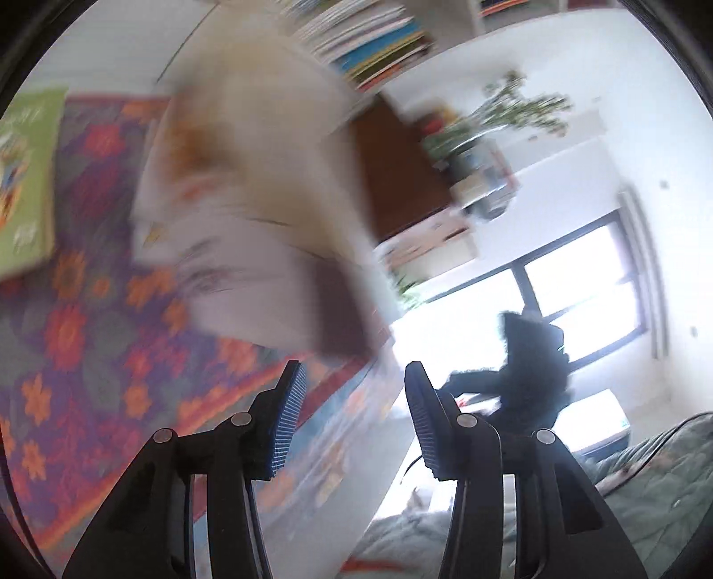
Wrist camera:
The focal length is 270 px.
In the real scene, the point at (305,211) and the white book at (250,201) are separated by 5 inches, point to point.
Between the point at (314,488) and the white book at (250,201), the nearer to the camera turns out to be the point at (314,488).
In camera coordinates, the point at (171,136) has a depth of 10 inches.
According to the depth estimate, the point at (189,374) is 8 inches from the camera.
